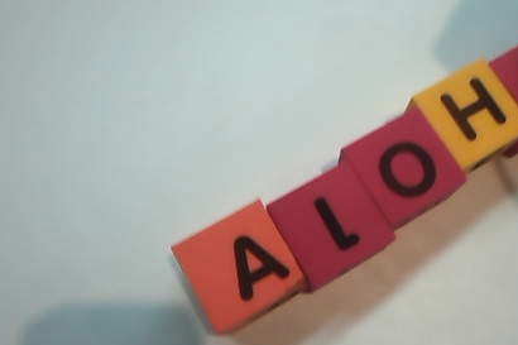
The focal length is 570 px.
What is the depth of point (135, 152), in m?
0.354
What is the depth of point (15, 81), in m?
0.363
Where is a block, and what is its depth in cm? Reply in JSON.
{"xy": [239, 266], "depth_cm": 28.7}
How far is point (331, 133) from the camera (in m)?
0.365
